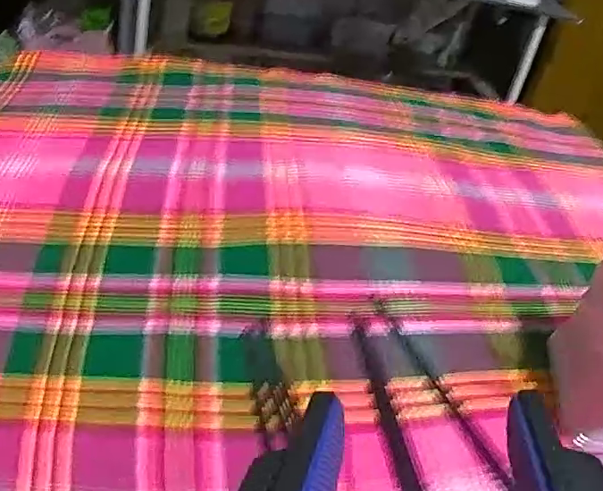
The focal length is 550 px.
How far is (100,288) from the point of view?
32.7 centimetres

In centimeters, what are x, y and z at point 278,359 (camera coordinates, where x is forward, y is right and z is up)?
(30.5, -1.4, -6.4)

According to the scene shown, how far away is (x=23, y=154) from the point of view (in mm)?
423

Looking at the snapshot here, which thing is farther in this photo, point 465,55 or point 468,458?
point 465,55

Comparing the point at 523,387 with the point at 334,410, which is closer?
the point at 334,410

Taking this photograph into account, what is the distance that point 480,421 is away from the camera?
286 millimetres

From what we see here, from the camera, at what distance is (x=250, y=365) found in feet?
0.987

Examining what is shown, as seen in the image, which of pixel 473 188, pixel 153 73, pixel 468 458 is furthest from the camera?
pixel 153 73

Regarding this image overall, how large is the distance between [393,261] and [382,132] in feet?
0.663

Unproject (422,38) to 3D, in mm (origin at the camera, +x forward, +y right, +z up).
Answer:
(1577, 350, 636)

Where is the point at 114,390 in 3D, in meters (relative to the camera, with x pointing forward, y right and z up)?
(0.274, -0.102, -0.074)

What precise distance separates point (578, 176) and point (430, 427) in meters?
0.391

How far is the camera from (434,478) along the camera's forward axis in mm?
257

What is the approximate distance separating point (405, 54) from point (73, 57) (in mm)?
1210

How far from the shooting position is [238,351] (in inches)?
12.07

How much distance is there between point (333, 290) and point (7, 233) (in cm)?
23.3

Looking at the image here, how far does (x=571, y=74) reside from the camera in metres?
1.478

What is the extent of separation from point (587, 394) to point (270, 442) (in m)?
0.180

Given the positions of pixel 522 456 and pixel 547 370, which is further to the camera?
pixel 547 370

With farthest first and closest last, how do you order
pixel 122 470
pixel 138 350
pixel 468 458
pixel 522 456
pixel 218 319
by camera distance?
pixel 218 319
pixel 138 350
pixel 468 458
pixel 122 470
pixel 522 456

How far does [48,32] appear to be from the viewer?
1.100m

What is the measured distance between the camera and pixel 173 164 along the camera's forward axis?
43.5 cm
